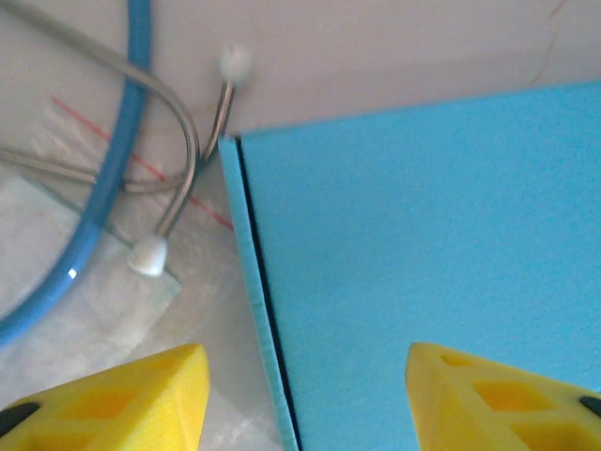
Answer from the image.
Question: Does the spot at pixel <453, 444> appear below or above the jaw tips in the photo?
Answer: below

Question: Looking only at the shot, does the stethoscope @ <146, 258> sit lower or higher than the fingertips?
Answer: higher

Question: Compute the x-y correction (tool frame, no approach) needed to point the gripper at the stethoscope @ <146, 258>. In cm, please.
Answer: left by 5.1, up by 1.1

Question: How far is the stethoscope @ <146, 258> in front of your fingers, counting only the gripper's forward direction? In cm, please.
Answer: 3.2

